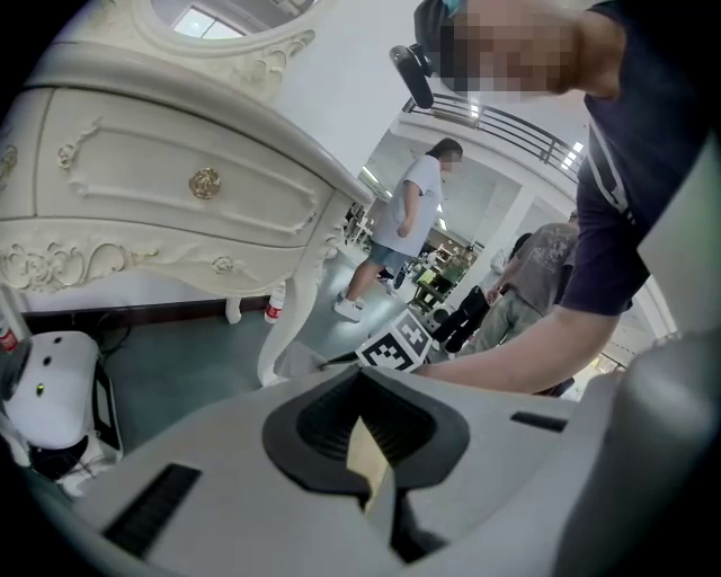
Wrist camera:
What depth does the camera see pixel 397,209 at?
A: 6.5 feet B: 21.7 feet C: 11.9 feet D: 3.6 feet
D
Is pixel 321,319 nearer the camera than pixel 204,321, or is it the reverse?
A: pixel 204,321 B: pixel 321,319
A
Can you estimate how far pixel 343,281 is from pixel 397,209?
A: 6.5 feet B: 2.4 feet C: 3.9 feet
C
Between pixel 291,178 and pixel 439,135, which is nearer the lens?
A: pixel 439,135 B: pixel 291,178
B
please estimate depth for pixel 393,134
A: 8.2 feet B: 17.2 feet
A
Give an estimate of the distance between pixel 291,178 and pixel 204,321.
A: 0.6 feet B: 2.7 feet C: 0.3 feet D: 1.2 feet
B
